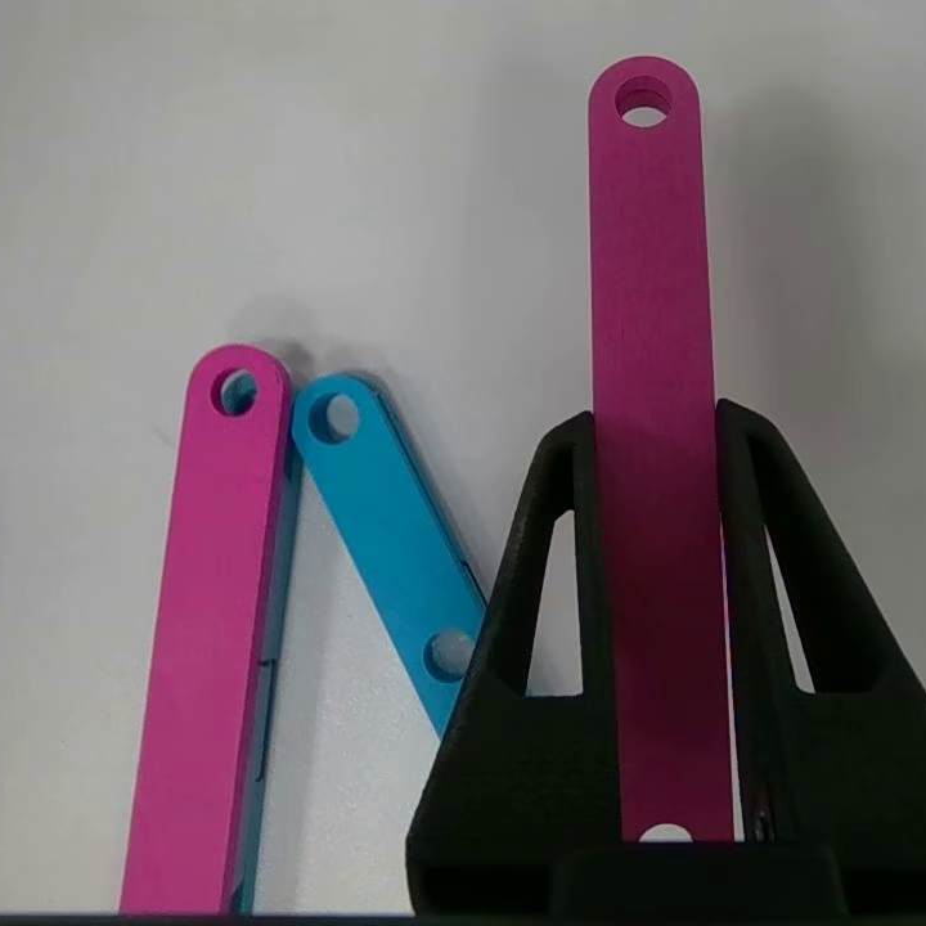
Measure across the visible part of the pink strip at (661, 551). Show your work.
Real size: about 11.6 cm
Edges: (638, 58), (674, 824)
Size in pixels = sqrt((674 - 638)^2 + (824 - 58)^2) = 767 px
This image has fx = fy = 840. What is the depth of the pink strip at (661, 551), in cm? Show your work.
Distance from the camera = focal length * real size / size in pixels = 840 * 11.6 / 767 = 12.7 cm
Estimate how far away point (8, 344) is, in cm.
17.8
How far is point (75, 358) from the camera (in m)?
0.176
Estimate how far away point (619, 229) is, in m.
0.129
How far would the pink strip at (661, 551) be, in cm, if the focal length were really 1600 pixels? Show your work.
Distance from the camera = focal length * real size / size in pixels = 1600 * 11.6 / 767 = 24.2 cm
